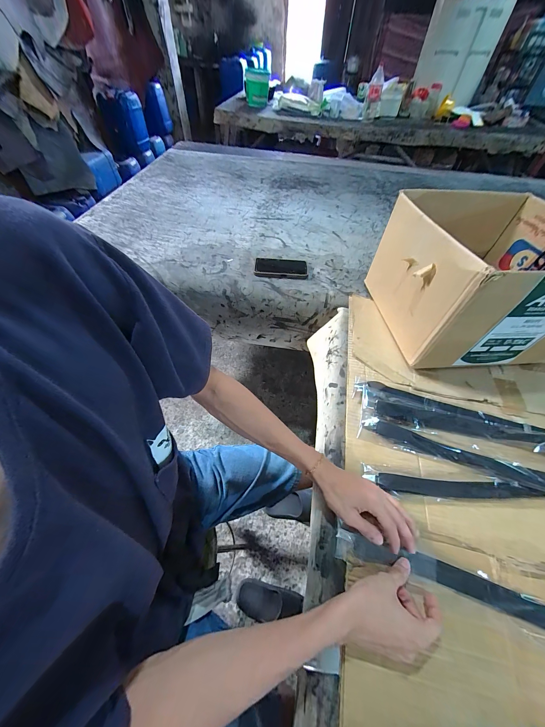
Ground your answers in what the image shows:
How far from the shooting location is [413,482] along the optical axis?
43.0 centimetres

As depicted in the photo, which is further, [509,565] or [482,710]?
[509,565]

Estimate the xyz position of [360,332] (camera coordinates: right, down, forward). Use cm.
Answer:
(21.6, -7.5, 60.8)

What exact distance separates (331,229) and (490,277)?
0.692 meters

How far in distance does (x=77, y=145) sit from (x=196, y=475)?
2498mm

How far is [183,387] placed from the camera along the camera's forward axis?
325 millimetres

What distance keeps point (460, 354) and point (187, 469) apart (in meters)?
0.613

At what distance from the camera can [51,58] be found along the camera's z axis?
155.1 cm

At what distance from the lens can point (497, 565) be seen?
362 mm

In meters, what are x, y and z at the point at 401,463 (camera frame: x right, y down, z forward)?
(0.234, 0.182, 0.451)

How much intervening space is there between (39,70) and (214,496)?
8.692 feet

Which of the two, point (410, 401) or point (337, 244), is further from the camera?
point (337, 244)

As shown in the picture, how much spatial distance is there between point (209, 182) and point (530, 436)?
1385 millimetres

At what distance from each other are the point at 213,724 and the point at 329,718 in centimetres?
16.7

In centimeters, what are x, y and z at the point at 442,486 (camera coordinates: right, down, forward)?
(29.4, 21.3, 43.0)

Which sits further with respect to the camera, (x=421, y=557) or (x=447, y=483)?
(x=447, y=483)

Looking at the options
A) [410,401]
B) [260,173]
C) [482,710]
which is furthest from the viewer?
[260,173]

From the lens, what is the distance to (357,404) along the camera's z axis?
19.92 inches

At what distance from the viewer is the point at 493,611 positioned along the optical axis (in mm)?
334

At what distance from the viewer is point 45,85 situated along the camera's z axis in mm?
1555

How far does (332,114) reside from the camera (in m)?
1.922

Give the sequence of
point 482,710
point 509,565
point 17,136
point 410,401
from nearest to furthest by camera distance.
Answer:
point 482,710 → point 509,565 → point 410,401 → point 17,136

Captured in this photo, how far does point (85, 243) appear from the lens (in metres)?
0.201
